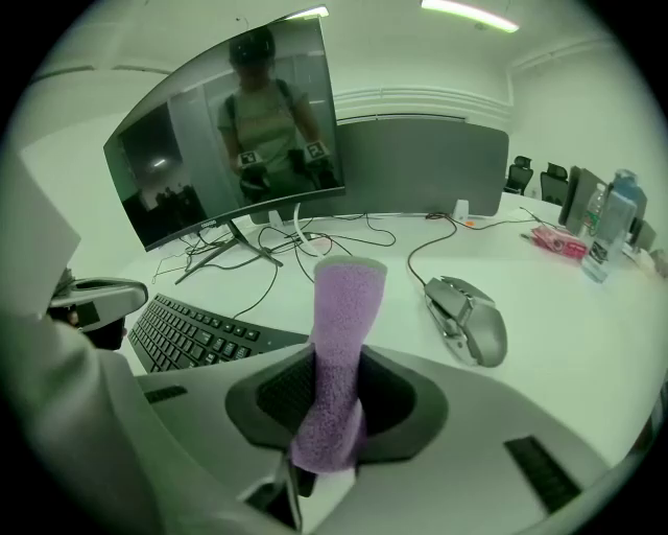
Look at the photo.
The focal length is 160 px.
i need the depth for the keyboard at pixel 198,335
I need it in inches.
Around 5.8 inches
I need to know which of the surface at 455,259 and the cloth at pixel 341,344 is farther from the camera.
The surface at 455,259
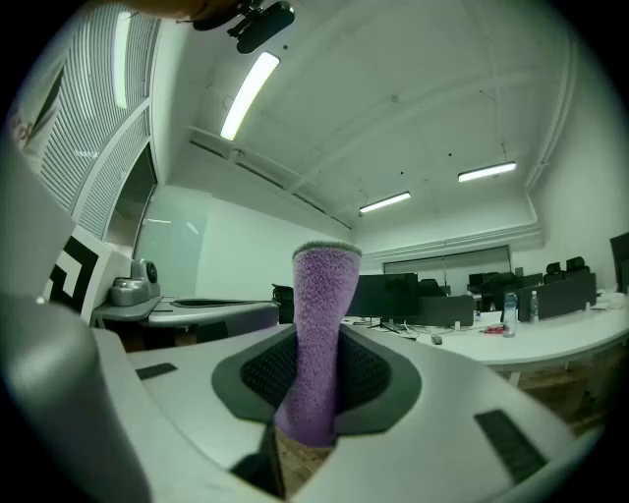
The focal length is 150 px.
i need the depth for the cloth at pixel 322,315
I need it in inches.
Around 3.6 inches
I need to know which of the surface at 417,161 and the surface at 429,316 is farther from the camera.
The surface at 417,161
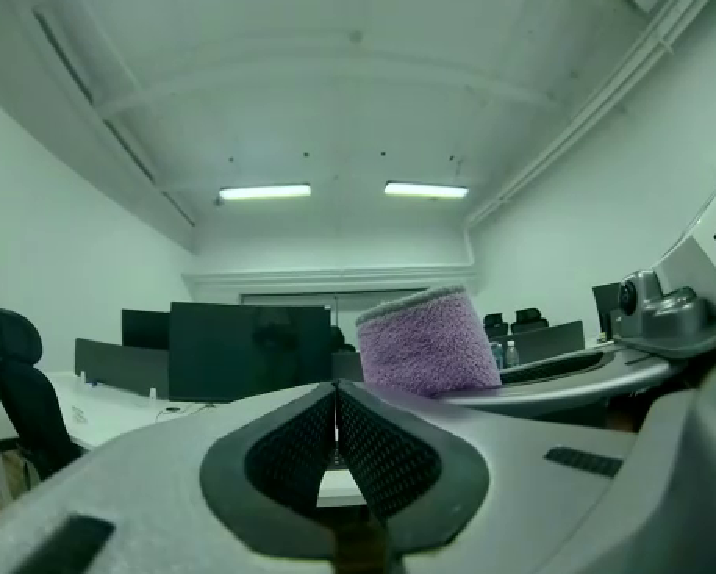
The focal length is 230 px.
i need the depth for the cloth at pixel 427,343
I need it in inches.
Around 4.6 inches
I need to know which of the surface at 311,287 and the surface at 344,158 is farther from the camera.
The surface at 311,287
